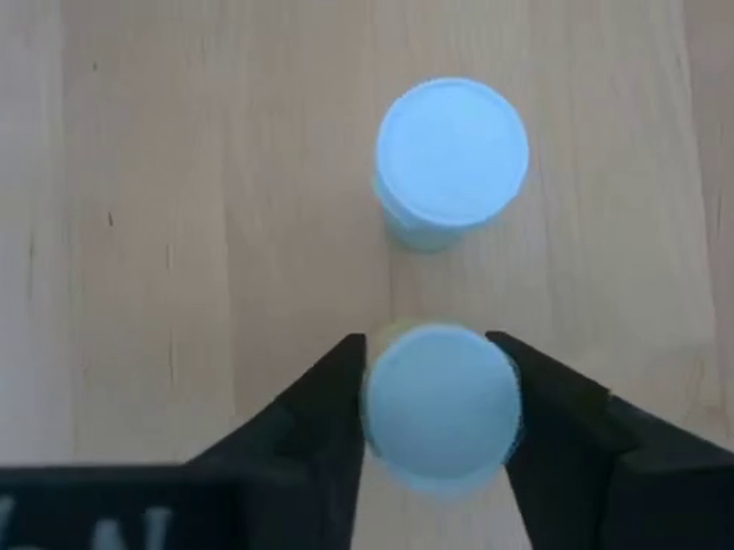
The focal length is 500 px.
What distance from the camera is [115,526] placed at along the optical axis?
36mm

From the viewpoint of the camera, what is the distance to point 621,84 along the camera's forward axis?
14.4 centimetres

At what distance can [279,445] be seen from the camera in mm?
61

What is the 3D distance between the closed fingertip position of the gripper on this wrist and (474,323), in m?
0.038

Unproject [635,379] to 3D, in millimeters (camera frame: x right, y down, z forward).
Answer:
(78, 30, 140)

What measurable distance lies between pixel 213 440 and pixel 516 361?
9.6cm

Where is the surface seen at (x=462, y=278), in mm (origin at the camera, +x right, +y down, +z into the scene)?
(28, 1, 144)

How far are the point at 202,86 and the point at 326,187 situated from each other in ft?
0.161

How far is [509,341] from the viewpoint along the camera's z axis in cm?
9.9

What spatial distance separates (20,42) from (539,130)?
0.161 metres

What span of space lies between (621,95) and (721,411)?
9.7 centimetres

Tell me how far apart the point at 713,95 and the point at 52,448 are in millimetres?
222

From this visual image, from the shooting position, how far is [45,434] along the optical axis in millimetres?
147

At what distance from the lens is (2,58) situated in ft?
0.504

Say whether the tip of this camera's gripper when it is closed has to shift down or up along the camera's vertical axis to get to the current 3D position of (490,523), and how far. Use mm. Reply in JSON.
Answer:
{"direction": "down", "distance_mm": 54}

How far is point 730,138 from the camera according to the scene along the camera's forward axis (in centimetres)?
14.1

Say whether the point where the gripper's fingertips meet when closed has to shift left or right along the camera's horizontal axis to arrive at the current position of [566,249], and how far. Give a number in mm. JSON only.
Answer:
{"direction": "right", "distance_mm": 44}

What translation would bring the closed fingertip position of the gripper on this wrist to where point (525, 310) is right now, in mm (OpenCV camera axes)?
(32, -7, 33)

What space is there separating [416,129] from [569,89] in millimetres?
86

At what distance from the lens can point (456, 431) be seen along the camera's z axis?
8.0cm

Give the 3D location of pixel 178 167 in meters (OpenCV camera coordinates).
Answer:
(-0.056, -0.032, 0.149)

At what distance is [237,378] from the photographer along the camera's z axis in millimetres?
145
